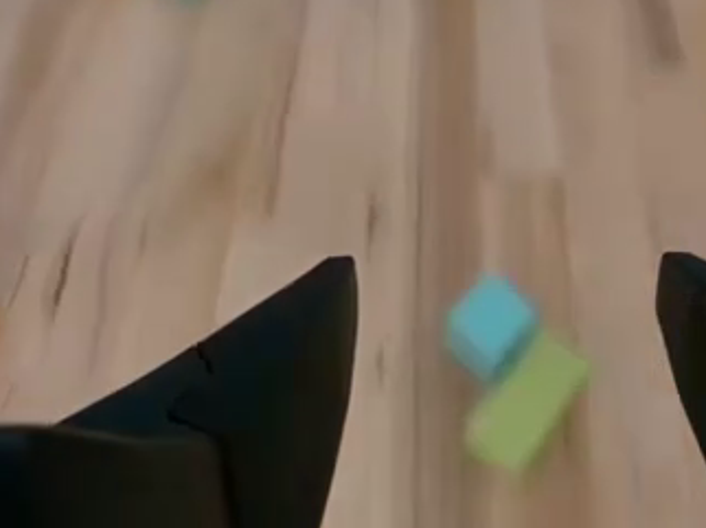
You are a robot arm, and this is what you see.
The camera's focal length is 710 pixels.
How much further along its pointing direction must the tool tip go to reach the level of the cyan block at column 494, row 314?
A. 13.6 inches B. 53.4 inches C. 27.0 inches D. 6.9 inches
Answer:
D. 6.9 inches
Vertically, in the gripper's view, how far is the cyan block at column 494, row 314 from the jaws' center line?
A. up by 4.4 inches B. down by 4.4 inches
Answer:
B. down by 4.4 inches
